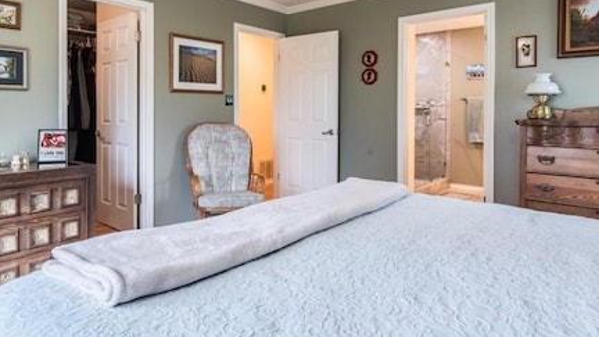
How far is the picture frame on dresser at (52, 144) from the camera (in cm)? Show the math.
Endpoints: (52, 129), (52, 163)
Actual size ~ 23.3 cm
Size in pixels = 163 - 129 = 34 px
Focal length ~ 400 px
Depth = focal length * actual size / size in pixels = 400 * 23.3 / 34 = 274.1 cm
